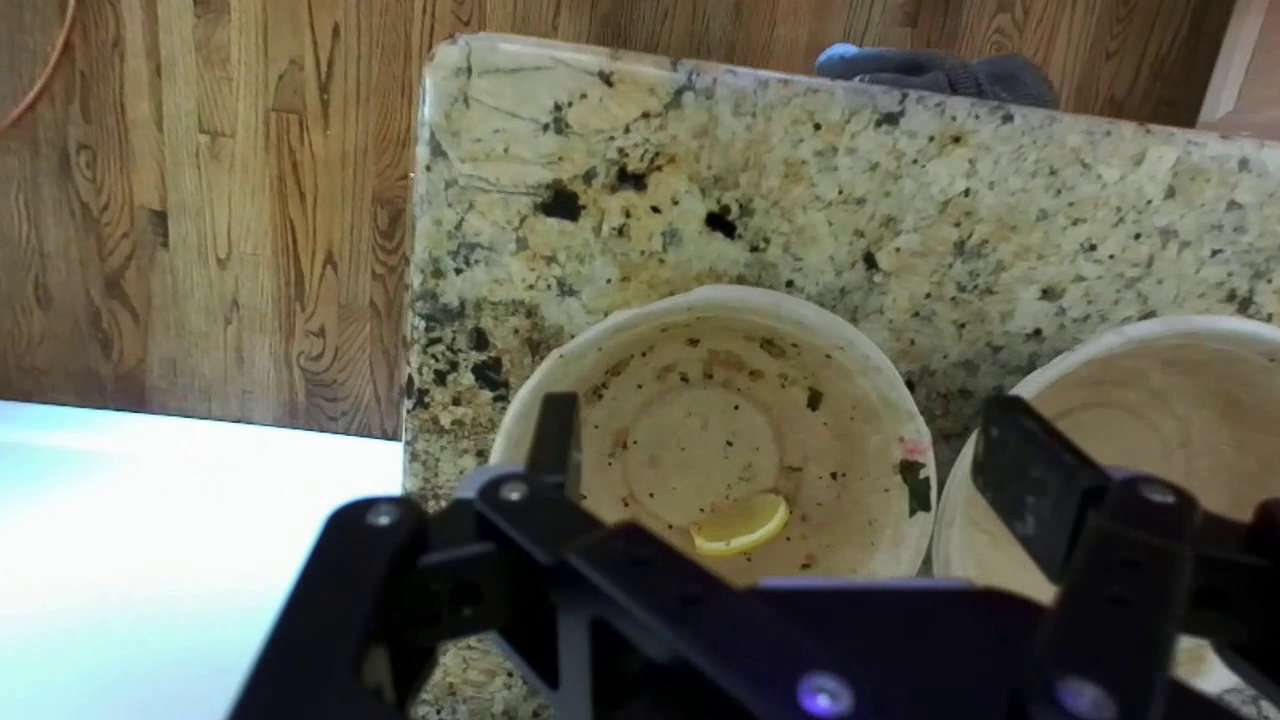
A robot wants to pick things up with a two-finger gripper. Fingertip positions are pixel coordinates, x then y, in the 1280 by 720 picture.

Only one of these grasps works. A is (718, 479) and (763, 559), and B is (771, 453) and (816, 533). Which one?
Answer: A

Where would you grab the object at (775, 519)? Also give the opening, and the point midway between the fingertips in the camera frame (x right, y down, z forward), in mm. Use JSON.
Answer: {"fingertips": [[683, 552], [801, 488]], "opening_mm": 73, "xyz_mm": [52, 86, 397]}

